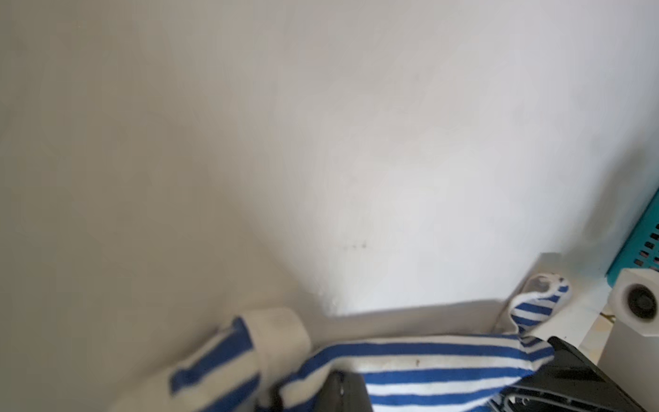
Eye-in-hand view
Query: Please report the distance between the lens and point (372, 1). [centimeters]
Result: 6.2 centimeters.
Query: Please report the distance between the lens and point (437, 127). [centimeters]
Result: 8.5 centimeters.
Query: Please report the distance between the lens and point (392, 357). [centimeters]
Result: 11.0 centimeters.
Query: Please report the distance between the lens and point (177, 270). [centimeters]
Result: 6.5 centimeters.
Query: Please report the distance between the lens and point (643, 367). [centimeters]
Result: 18.8 centimeters.
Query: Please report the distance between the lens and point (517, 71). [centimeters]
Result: 9.5 centimeters.
